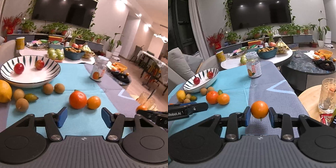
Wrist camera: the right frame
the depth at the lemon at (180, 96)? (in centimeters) 26.7
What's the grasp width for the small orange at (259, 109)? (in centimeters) 2.8
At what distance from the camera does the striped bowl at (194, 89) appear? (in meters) 0.279
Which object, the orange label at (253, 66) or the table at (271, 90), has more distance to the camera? orange label
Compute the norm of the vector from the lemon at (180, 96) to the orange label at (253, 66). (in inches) 11.6
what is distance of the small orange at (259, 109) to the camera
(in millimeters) 136
